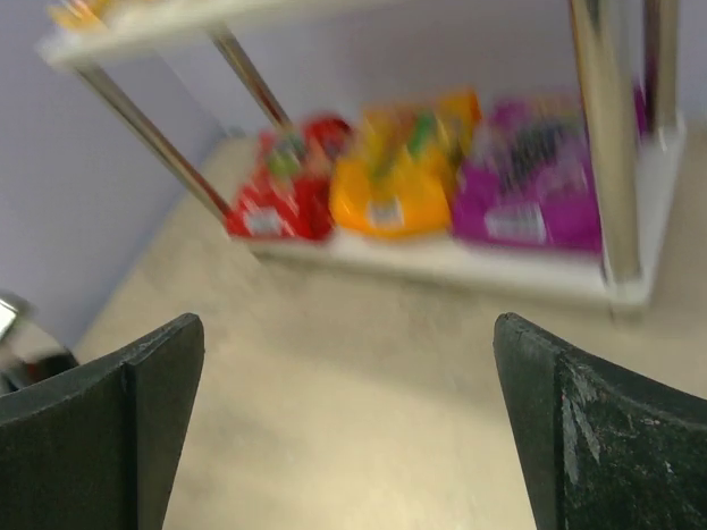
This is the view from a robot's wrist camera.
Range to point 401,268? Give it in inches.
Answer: 19.7 inches
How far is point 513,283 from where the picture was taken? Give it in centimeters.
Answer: 43.0 centimeters
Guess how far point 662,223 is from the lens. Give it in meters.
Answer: 0.401 meters
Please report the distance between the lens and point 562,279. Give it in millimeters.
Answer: 406 millimeters
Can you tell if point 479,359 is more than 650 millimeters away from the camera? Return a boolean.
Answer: false
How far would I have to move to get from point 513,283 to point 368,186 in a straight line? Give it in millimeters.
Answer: 173 millimeters
